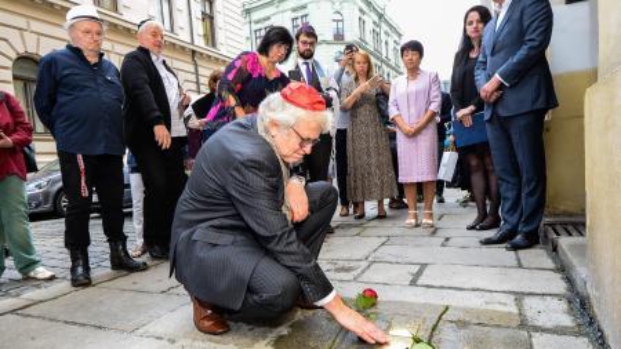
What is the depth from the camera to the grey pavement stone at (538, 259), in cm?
298.4
